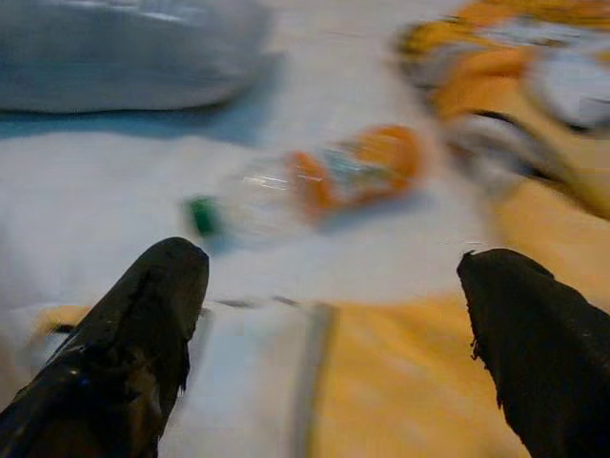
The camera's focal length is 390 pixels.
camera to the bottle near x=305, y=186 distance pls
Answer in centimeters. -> 27.8 cm from the camera.
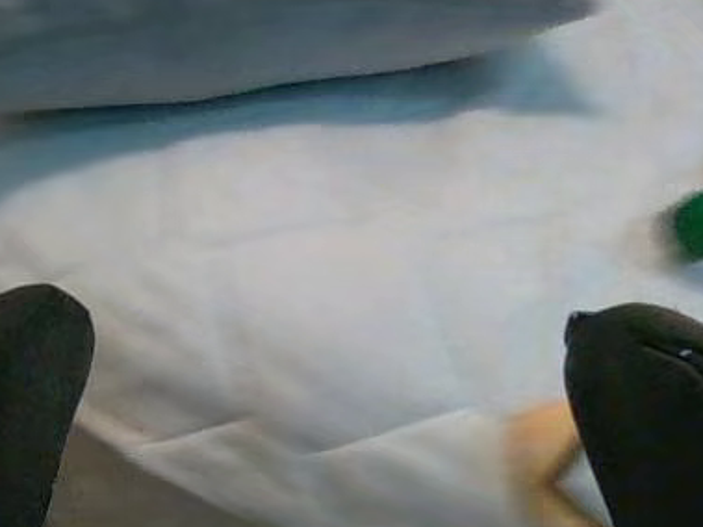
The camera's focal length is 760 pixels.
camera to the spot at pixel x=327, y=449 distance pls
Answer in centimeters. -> 33.9 cm from the camera.
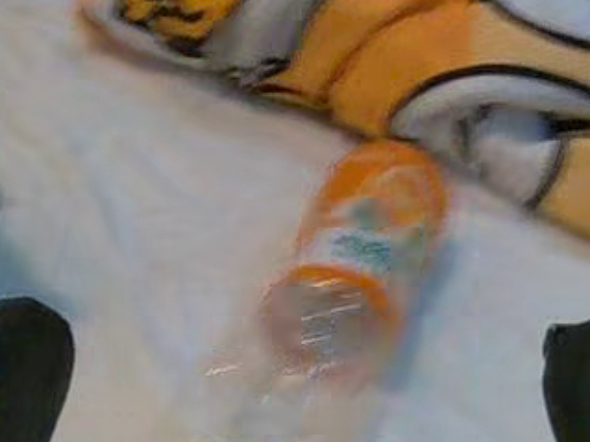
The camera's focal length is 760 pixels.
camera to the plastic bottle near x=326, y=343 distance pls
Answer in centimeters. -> 27.2 cm from the camera.
